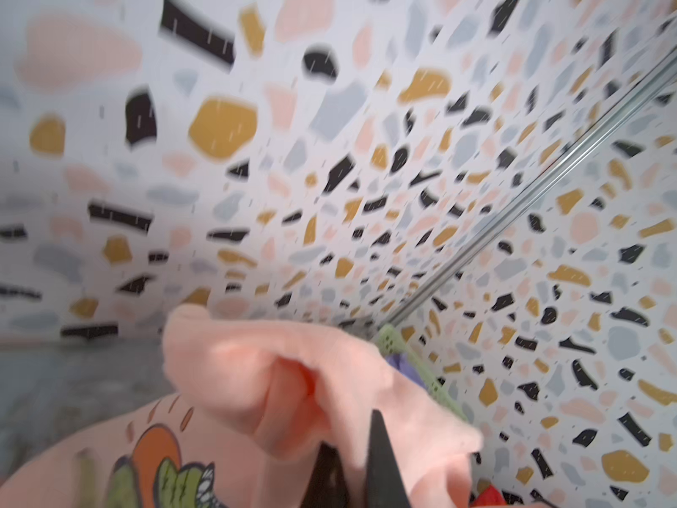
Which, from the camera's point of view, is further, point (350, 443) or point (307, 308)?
point (307, 308)

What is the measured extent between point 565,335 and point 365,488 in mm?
708

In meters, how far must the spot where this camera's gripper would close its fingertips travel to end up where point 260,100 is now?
0.281

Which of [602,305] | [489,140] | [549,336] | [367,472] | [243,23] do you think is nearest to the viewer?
[367,472]

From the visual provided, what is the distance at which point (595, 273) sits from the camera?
55.0cm

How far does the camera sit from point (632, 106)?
0.529 meters

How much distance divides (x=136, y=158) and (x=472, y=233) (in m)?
0.660

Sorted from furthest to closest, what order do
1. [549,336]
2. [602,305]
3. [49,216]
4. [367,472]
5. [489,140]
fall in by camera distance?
[549,336], [602,305], [489,140], [49,216], [367,472]

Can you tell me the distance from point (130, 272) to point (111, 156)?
0.484ft

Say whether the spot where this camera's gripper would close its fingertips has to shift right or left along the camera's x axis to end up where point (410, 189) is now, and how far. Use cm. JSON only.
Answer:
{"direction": "right", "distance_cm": 11.6}

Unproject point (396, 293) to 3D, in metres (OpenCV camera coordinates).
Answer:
(0.157, 0.100, 0.752)

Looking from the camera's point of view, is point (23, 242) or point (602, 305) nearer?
point (23, 242)

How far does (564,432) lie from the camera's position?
0.546m

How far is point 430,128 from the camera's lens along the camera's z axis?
1.295ft

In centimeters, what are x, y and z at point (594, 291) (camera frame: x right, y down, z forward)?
(53.2, 7.3, 54.8)

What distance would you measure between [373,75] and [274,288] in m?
0.342

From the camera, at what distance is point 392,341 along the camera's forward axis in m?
0.711

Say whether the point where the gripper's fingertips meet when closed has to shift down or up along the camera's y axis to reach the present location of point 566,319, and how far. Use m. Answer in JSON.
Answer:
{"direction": "down", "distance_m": 0.077}

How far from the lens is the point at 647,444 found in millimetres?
466

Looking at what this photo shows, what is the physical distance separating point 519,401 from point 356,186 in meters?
0.594

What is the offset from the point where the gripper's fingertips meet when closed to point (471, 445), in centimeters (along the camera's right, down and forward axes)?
(4.1, 0.9, 0.4)

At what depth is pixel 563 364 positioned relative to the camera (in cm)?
56.5

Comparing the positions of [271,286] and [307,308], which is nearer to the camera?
[271,286]

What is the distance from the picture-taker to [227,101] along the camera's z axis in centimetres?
27.3

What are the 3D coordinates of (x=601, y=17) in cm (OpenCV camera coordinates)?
(36.6, -30.6, 38.1)

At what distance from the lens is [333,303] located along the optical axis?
0.640 m

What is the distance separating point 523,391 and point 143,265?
2.470 ft
